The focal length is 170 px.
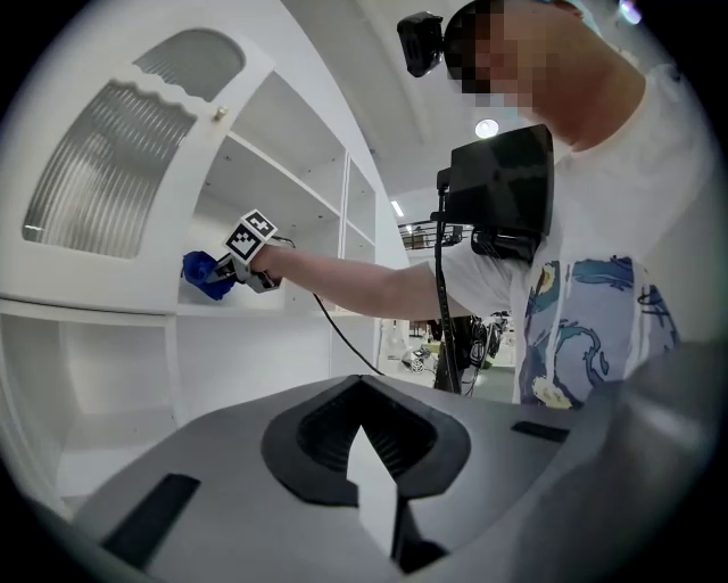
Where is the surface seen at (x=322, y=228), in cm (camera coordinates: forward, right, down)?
(55.7, -13.3, -21.7)

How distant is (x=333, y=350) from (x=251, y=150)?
0.816 metres

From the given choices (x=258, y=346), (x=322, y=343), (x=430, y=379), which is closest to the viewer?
(x=258, y=346)

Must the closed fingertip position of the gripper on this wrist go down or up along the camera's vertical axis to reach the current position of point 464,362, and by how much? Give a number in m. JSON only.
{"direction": "down", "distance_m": 0.543}

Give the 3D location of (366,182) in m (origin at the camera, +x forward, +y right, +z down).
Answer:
(0.746, 0.025, -0.526)

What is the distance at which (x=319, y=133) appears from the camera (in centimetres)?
48.6

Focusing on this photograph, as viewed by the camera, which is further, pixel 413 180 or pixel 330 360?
pixel 413 180

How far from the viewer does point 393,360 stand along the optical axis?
1.381 m

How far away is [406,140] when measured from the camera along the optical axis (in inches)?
138.87

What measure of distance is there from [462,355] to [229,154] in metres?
1.728

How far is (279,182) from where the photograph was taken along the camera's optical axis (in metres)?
0.353

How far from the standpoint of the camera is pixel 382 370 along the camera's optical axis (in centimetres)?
133.5

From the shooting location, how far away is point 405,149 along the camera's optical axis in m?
3.806

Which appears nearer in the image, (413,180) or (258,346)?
(258,346)

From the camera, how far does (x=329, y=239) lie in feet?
1.765

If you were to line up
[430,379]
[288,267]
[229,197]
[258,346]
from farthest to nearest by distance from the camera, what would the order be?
[430,379] > [258,346] > [229,197] > [288,267]

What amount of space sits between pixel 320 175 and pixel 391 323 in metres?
1.381

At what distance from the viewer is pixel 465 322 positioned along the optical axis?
1.327 metres

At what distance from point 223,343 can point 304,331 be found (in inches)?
12.93

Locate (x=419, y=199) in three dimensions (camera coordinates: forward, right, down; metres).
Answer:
(4.870, 1.804, -2.895)

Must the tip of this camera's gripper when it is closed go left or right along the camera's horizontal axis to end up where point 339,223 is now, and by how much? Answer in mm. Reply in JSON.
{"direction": "left", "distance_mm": 79}

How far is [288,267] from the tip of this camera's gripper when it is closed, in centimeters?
28.2

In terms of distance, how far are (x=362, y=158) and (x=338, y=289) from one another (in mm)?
1627

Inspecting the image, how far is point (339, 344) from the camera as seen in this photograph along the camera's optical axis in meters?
0.818

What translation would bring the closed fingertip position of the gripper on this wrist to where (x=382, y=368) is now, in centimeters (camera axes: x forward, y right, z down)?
(123.5, 16.6, 58.0)

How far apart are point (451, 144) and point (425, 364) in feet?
16.870

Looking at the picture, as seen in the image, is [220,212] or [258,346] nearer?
[220,212]
